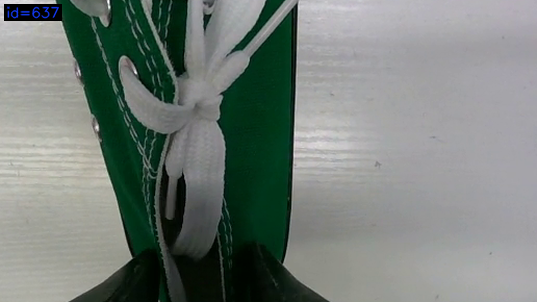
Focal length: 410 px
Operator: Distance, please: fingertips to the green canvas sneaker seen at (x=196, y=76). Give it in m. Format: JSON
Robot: {"estimate_m": 0.066}
